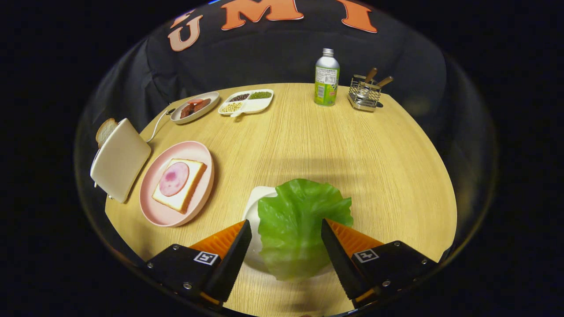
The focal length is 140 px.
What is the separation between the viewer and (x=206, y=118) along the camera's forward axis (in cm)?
38.2

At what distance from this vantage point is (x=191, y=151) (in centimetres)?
26.1

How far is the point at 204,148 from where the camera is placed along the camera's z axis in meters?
0.239

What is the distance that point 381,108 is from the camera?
0.354 metres

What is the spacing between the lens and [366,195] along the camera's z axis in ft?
0.649

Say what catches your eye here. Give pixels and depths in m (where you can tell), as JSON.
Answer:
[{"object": "white tray", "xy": [253, 221]}, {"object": "pink plate", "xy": [151, 207]}, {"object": "lettuce", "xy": [295, 224], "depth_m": 0.139}, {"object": "toaster", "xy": [119, 159]}]

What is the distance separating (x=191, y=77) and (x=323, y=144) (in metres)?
0.926

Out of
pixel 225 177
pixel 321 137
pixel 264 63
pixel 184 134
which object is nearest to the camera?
pixel 225 177

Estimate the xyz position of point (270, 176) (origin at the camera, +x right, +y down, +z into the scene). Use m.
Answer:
(-0.026, 0.023, 0.235)

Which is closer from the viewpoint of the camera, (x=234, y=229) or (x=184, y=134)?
(x=234, y=229)

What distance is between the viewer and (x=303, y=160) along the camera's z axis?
252 millimetres

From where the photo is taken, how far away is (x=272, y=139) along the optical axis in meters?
0.291

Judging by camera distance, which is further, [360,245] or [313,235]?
[313,235]

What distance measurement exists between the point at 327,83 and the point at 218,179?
0.341 metres

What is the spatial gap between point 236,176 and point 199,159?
9.2 centimetres

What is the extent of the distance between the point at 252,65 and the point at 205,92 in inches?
15.50

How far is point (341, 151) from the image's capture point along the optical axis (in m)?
0.257

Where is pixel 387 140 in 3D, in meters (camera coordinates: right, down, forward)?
(0.232, -0.061, 0.269)
